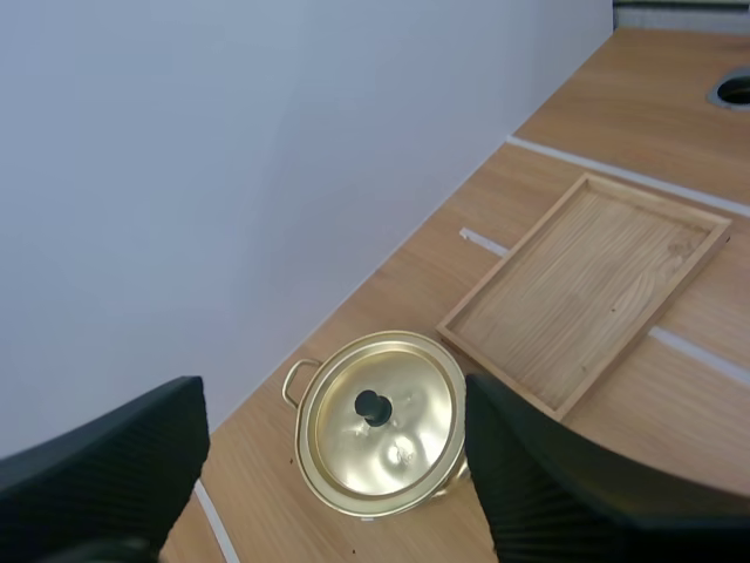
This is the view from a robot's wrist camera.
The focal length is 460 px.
- Across, is the black knob bigger than 1.5 cm?
(A) Yes (B) No
- A
